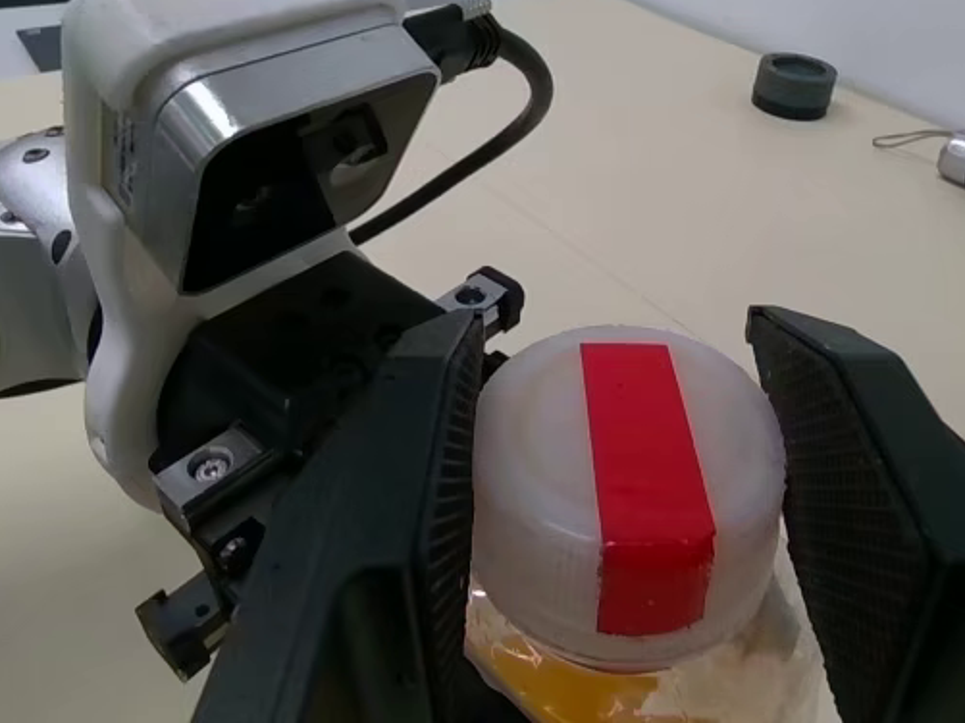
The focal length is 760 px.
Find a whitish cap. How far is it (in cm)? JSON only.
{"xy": [630, 463], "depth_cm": 8.1}
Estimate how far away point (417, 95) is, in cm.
12.8
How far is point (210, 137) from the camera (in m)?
0.10
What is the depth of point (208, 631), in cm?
13.1
